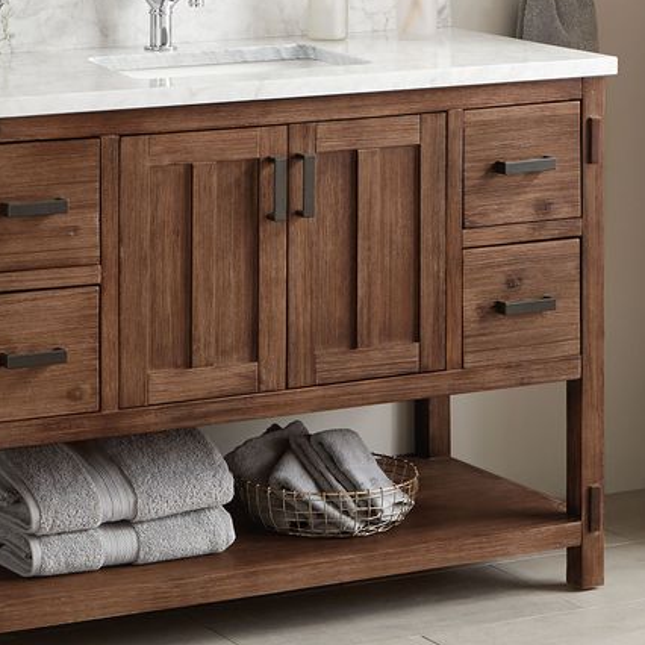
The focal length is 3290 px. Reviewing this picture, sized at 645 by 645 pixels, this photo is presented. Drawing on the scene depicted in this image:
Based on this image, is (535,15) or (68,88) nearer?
(68,88)

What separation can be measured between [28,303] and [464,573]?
1.29 metres

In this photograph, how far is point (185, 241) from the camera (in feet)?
16.5

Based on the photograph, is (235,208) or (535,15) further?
(535,15)

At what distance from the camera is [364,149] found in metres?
5.18

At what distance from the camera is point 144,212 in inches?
195

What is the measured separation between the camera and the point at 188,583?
202 inches

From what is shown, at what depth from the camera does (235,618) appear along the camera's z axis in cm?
544

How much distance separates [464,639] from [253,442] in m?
0.58

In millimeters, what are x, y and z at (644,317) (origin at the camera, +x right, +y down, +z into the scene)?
(641, -11, 6576)

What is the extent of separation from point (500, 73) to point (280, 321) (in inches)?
21.2

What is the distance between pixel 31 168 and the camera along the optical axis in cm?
478

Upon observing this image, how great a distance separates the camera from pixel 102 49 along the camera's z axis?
5.59 meters

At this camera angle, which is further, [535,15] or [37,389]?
[535,15]

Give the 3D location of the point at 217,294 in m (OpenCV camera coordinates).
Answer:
(-0.16, -0.04, 5.08)

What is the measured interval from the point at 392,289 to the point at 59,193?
2.30 feet

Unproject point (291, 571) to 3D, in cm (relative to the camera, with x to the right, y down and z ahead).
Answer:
(-5, 40, 527)

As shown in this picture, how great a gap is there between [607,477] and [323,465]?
3.97 feet

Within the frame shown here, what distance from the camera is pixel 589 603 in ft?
18.4

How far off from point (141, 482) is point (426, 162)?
0.68 m

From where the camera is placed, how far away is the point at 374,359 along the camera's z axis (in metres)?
5.29
